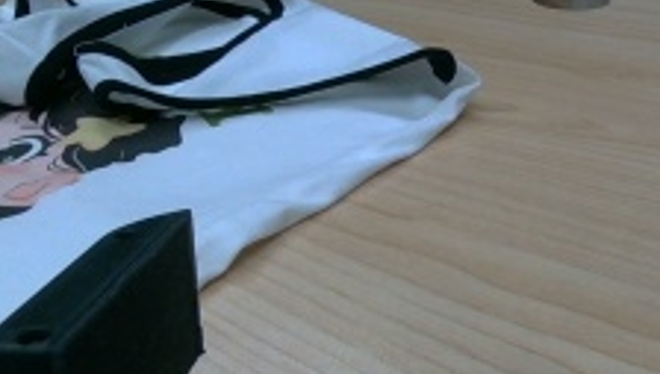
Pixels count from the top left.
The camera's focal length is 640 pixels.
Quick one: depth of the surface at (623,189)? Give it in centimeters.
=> Approx. 22.2 centimeters.
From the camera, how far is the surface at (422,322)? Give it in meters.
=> Approx. 0.178 meters.
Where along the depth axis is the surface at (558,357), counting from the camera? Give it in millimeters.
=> Approx. 162 millimeters.
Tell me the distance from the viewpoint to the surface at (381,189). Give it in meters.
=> Approx. 0.236 meters.
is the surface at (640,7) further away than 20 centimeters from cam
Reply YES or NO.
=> YES.
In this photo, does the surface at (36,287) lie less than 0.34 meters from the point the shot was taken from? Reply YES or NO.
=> YES.
